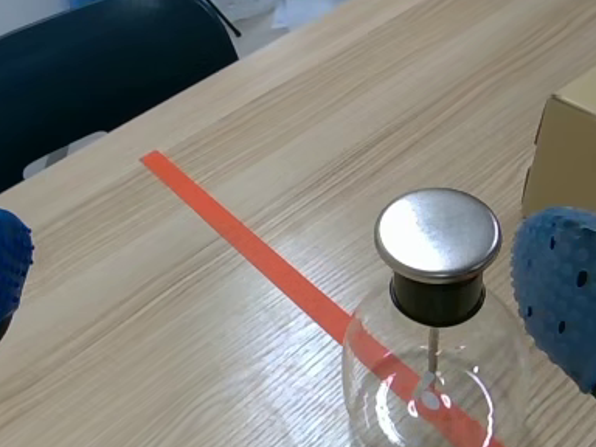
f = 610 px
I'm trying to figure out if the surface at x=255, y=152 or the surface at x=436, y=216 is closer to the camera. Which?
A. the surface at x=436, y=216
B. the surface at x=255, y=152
A
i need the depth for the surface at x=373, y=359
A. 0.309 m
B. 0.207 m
A
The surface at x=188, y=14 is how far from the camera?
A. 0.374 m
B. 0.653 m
B
